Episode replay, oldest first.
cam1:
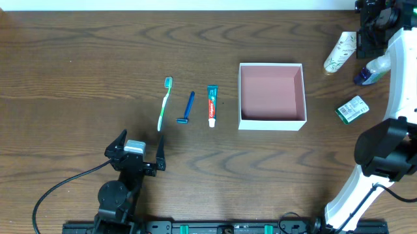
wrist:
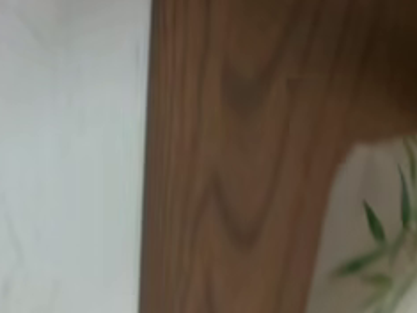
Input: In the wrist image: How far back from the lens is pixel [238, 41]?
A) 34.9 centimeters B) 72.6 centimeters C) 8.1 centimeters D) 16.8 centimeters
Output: A
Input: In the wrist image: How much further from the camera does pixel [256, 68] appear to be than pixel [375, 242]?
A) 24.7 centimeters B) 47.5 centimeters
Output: A
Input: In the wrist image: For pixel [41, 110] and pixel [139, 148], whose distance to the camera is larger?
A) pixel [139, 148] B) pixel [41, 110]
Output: A
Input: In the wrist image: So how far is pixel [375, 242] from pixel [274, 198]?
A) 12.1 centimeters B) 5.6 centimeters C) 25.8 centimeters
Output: C
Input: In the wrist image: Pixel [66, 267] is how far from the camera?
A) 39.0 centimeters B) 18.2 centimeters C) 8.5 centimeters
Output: A
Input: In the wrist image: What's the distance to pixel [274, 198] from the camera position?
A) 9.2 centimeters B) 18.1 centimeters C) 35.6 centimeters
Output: C
